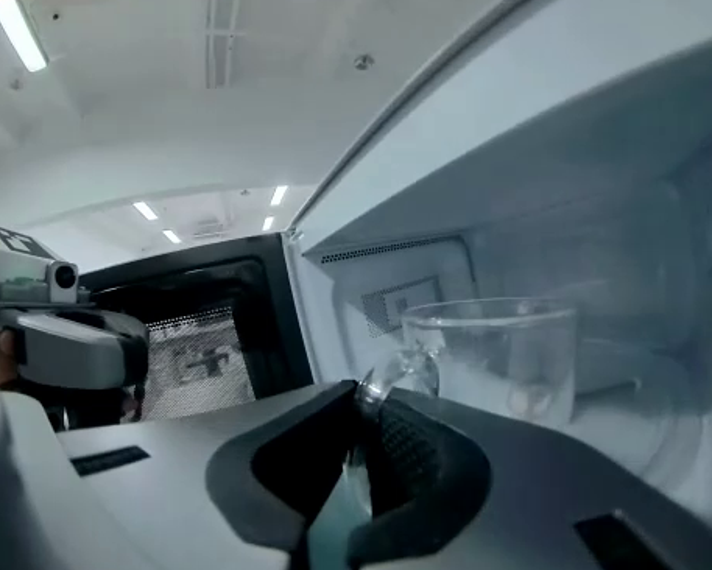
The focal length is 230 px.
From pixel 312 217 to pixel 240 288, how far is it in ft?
0.351

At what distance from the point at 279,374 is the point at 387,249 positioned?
0.602ft

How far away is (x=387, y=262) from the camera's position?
0.276 meters

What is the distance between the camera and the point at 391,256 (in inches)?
10.98

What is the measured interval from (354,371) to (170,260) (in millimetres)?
222

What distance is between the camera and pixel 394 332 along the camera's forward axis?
0.952 feet

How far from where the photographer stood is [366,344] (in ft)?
0.884

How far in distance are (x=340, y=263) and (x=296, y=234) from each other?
0.056 metres

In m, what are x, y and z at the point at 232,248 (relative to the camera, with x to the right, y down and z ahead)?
(-0.118, -0.034, 0.211)

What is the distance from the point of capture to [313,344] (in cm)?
24.0

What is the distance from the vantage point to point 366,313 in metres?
0.269

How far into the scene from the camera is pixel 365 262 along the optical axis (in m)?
0.261

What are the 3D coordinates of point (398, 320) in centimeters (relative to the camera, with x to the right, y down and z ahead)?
(5.3, 4.5, 29.2)

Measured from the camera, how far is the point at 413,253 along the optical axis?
0.969 ft

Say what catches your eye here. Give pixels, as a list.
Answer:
- clear glass cup (500, 354)
